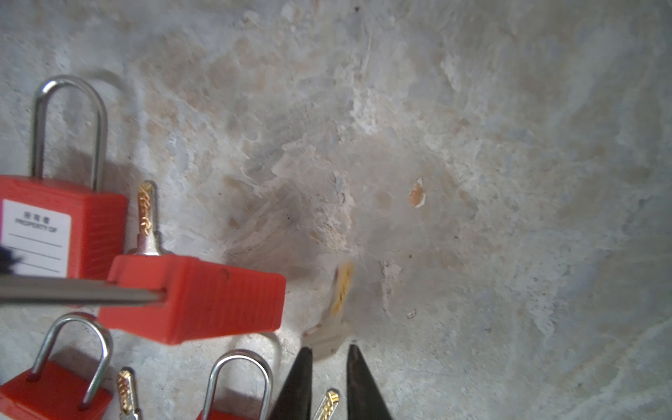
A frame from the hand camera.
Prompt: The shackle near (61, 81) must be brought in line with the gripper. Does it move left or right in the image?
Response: right

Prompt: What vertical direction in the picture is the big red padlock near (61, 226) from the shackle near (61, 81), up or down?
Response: down

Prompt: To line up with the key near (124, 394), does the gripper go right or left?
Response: left

